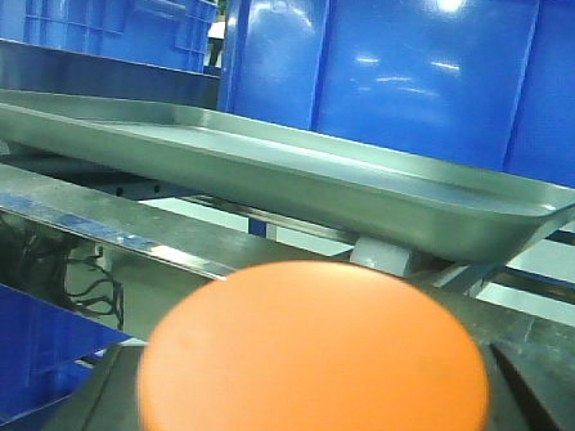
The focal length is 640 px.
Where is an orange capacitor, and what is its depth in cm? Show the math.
Position in the image: (313, 395)
Edge pixels: (139, 405), (486, 405)
Size in the image = 486 - 139 = 347 px
True size ≈ 4.1 cm
Depth = focal length · true size / size in the image = 640 · 4.1 / 347 = 7.6 cm
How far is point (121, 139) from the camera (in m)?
0.30
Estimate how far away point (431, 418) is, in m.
0.07
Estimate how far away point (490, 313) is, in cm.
20.7
